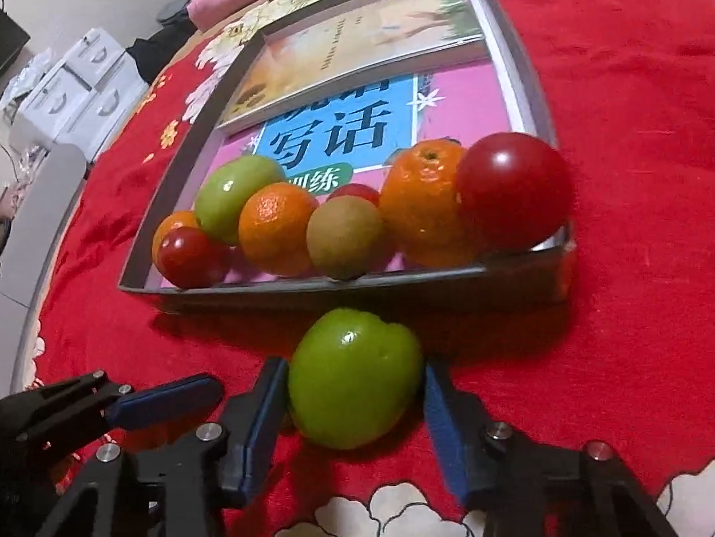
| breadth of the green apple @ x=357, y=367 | 4.0cm |
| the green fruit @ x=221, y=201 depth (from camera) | 14.7cm |
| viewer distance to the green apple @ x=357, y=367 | 9.8cm |
